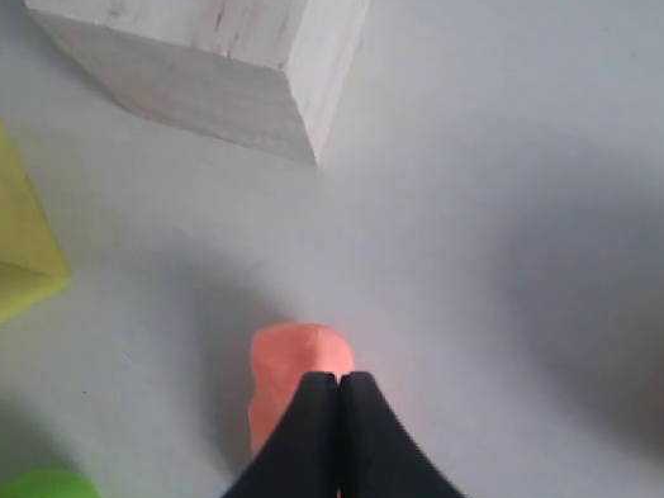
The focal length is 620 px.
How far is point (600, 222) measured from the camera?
6.75 inches

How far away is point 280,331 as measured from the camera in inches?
6.15

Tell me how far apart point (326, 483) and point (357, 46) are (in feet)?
0.460

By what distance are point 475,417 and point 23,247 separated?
0.126 metres

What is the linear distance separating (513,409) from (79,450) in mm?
117

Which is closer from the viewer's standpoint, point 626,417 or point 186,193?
point 626,417

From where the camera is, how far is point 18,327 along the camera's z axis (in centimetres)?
18.1

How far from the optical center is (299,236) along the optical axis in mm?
178

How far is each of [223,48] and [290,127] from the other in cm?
3.3

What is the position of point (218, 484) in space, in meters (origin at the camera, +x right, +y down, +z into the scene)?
(-0.030, 0.063, 0.167)

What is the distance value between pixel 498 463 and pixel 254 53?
0.116 meters

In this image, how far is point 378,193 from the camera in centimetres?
17.8

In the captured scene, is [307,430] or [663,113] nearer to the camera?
[307,430]

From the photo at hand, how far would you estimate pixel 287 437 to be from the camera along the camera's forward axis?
0.090 m

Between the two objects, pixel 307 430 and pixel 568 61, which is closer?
pixel 307 430

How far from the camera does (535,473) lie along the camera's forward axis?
160 mm

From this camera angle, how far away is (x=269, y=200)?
0.593ft

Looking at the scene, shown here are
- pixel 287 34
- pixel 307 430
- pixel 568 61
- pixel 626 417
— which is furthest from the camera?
pixel 568 61

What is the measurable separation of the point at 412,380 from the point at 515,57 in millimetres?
98

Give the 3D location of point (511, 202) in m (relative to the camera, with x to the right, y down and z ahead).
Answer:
(0.050, -0.013, 0.174)

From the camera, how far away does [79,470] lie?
17.1 cm

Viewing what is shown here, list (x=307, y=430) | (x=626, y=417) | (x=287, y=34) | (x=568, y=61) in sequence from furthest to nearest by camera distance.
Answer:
(x=568, y=61)
(x=626, y=417)
(x=287, y=34)
(x=307, y=430)

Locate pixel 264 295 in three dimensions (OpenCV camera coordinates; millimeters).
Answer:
(-19, 13, 175)
